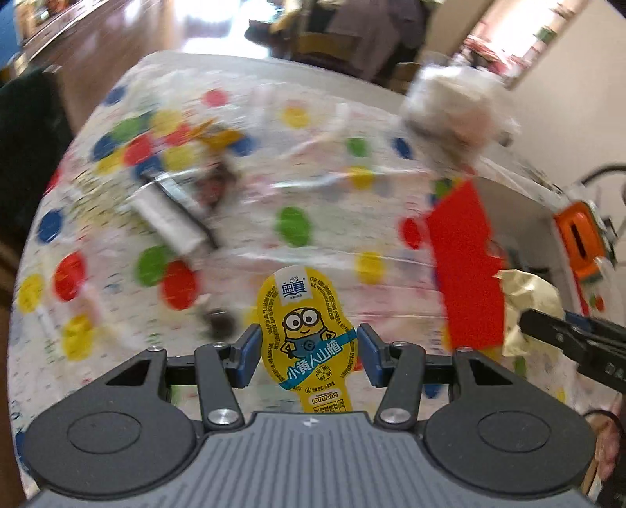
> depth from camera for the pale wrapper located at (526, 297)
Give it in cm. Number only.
17.5
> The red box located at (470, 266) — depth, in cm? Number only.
31.6
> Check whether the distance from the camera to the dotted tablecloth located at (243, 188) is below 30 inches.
Yep.
